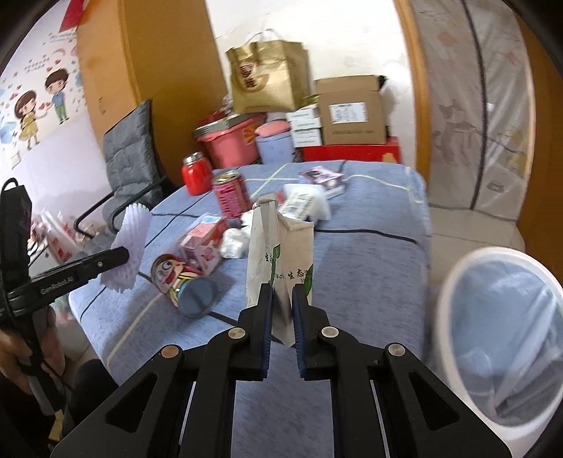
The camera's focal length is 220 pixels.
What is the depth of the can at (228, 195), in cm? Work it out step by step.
Actual size: about 4.6 cm
Edges: (217, 200), (246, 189)
Size in the image = sqrt((246 - 217)^2 + (200 - 189)^2) = 31 px
Depth = focal length * actual size / size in the image = 220 * 4.6 / 31 = 32.6 cm
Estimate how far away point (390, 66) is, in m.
0.58
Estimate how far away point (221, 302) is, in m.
0.23
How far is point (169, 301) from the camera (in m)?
0.24
